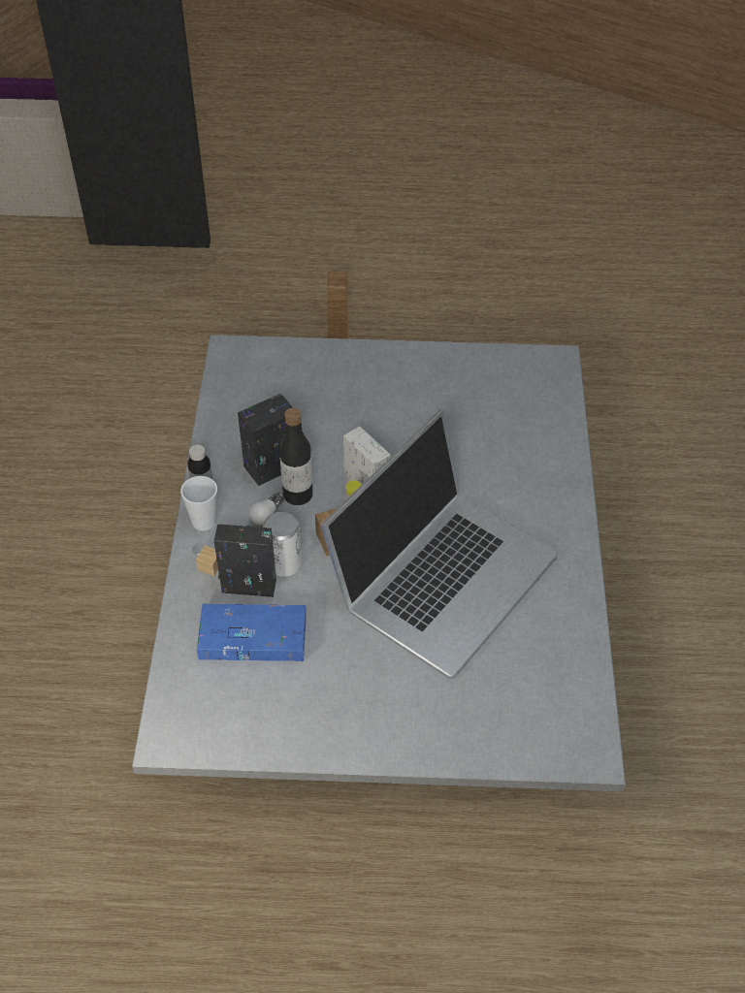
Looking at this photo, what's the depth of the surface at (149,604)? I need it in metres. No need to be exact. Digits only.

3.1

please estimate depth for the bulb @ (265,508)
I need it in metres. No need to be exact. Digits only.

2.3

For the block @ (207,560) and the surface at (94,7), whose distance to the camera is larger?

surface at (94,7)

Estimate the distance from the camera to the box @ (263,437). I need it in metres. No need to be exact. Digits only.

2.3

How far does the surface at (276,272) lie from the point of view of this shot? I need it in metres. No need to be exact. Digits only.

4.0

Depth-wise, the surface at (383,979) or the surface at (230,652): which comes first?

surface at (230,652)

